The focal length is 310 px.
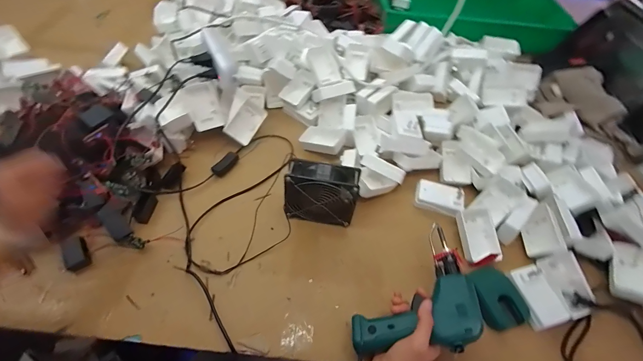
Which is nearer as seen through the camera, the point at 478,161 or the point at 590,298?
the point at 590,298

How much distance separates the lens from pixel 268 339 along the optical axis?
1.439ft

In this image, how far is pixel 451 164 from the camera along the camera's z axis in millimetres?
645

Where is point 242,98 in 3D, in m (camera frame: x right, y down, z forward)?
(-0.164, -0.171, 0.640)

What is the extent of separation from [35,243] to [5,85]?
407 mm

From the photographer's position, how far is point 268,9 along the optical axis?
0.87 m

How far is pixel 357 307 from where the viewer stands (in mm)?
474

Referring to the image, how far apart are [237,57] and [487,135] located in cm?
59.4

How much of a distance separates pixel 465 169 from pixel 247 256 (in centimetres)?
45.7

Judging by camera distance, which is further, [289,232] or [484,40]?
[484,40]

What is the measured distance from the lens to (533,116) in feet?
2.31

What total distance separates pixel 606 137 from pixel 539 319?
503 millimetres

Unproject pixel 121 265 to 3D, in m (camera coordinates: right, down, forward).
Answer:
(-0.315, 0.134, 0.483)

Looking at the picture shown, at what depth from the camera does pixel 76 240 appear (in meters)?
0.50

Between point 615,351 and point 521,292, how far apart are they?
0.452 ft

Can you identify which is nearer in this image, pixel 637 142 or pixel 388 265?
pixel 388 265

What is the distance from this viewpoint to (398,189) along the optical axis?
617mm

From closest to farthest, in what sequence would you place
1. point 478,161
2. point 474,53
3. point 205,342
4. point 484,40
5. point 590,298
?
point 205,342 → point 590,298 → point 478,161 → point 474,53 → point 484,40

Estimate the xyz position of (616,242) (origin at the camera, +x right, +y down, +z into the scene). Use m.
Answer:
(0.515, 0.108, 0.536)

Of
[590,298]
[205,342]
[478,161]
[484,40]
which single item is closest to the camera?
[205,342]

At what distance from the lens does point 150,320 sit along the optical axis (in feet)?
1.46

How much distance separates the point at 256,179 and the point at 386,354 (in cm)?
37.4

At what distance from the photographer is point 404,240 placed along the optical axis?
0.54 m
